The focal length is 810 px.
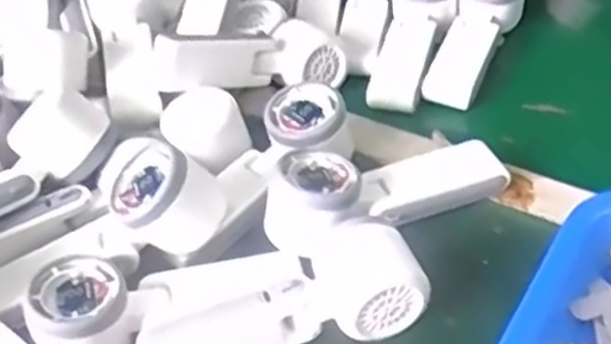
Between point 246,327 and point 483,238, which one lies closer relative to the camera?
point 246,327

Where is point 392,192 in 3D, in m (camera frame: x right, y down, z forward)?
(0.059, 0.014, 0.553)

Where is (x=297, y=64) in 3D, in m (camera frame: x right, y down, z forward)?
(-0.007, -0.088, 0.659)

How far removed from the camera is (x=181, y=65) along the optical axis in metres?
0.589

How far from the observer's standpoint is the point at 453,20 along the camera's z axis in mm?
716

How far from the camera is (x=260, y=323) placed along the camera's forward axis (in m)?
0.474

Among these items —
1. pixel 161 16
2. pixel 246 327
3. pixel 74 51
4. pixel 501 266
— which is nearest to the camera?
pixel 246 327

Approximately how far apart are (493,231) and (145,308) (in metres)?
0.234

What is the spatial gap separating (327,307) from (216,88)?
0.221m

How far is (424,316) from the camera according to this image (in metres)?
0.501

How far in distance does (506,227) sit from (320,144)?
0.141 m

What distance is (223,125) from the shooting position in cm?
57.8

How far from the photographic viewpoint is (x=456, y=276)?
1.723 feet

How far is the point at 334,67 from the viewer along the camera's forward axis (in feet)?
2.211

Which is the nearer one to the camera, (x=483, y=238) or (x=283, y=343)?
(x=283, y=343)

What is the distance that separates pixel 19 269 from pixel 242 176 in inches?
6.48

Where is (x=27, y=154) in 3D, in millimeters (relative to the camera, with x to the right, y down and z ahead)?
(-192, -12, 561)

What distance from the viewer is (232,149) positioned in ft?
1.928

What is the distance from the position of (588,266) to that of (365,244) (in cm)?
13.7

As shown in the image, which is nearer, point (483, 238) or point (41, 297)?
point (41, 297)

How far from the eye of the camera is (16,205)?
0.546 metres

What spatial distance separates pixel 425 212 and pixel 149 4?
0.301 m

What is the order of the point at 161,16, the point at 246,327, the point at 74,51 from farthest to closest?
the point at 161,16
the point at 74,51
the point at 246,327
